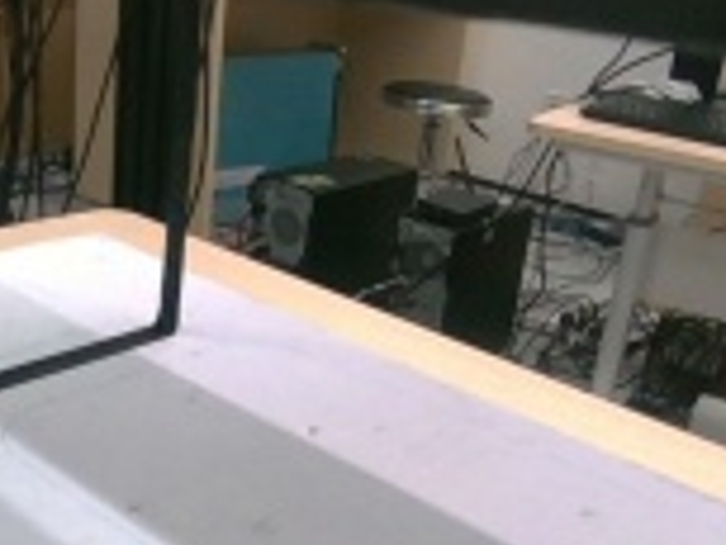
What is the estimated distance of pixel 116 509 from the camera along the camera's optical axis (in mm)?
394

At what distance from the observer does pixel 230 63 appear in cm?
333.1

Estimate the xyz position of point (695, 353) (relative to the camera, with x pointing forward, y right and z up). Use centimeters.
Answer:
(236.7, 73.0, -18.2)

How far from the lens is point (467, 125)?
140.51 inches

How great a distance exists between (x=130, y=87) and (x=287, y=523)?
41.64 inches

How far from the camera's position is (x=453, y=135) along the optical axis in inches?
134.75

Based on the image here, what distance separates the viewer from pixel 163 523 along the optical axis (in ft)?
1.276

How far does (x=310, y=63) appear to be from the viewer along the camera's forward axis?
3.560m

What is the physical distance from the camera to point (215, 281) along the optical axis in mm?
658

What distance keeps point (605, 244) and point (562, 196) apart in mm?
228

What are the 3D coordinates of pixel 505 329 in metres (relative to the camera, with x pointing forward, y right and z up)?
(2.438, 0.323, -0.134)

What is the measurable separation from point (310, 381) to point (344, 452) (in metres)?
0.073

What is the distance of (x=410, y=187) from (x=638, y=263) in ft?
2.224

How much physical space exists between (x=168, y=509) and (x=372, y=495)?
0.086m

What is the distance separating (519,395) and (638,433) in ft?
0.202

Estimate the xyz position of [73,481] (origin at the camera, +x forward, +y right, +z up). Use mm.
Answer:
(410, -118, -85)

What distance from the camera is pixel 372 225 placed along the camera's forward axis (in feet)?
7.959

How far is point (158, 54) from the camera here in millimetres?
1346
